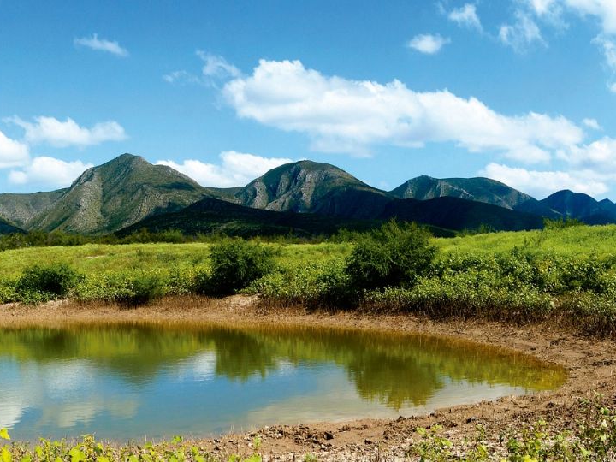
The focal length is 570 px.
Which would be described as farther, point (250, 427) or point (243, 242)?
point (243, 242)

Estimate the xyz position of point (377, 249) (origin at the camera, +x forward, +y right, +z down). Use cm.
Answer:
(2686, 333, 88)

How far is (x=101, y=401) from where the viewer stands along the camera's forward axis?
13459 millimetres

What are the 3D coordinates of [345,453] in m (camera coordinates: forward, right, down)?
(8.89, 0.59, 3.49)

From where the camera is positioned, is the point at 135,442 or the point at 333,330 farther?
the point at 333,330

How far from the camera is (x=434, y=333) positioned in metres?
21.8

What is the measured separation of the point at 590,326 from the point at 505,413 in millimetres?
9932

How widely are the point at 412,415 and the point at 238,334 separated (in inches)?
506

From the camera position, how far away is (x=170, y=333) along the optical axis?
24.4 metres

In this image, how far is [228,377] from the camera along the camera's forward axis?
1582cm

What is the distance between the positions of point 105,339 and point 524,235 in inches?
885

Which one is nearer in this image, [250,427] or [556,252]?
[250,427]

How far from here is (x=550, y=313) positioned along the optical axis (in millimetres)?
20429

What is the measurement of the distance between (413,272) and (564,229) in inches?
459

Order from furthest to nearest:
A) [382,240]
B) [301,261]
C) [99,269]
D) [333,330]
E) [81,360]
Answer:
[99,269]
[301,261]
[382,240]
[333,330]
[81,360]

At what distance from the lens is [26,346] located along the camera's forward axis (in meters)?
22.3

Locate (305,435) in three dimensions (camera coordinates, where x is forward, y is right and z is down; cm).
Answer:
(1009, -5, 364)

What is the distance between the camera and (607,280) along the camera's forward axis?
21.0 m

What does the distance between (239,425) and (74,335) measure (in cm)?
1572

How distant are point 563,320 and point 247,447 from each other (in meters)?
14.5

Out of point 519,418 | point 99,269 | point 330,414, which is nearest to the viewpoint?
point 519,418

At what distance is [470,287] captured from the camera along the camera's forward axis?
23760mm

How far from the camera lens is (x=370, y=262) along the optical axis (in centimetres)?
2651
